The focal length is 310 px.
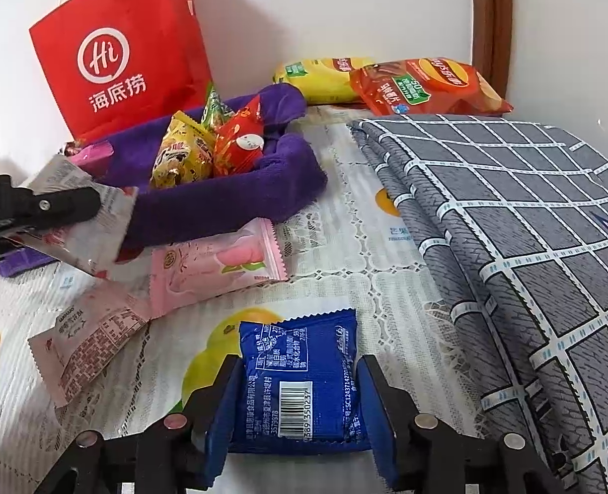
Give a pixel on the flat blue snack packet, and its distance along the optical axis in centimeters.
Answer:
(302, 385), 9.9 centimeters

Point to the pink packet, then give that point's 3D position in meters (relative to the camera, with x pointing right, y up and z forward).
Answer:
(215, 270), at (-0.044, -0.011, 0.150)

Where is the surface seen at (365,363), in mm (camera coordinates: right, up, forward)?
(22, -41, 101)

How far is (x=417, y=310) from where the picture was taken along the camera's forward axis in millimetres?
138

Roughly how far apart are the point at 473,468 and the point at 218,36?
1.816 feet

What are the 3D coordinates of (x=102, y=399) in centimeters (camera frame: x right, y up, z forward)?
(-10.2, -7.3, 11.5)

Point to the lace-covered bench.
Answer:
(335,265)

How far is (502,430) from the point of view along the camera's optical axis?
80 millimetres

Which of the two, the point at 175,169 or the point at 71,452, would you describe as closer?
the point at 71,452

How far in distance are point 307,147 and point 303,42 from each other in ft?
1.119

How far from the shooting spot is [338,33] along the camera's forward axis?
0.411 metres

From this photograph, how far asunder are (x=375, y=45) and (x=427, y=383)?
0.513 m

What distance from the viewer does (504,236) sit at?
0.125m

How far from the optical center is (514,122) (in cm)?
24.6

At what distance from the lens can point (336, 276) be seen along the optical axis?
15.8cm

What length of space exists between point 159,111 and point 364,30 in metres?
0.343

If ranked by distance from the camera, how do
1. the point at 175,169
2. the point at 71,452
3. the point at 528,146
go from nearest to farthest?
1. the point at 71,452
2. the point at 175,169
3. the point at 528,146

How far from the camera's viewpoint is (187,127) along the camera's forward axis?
22.0 centimetres

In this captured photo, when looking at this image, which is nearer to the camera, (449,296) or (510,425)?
(510,425)

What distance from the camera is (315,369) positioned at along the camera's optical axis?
103mm
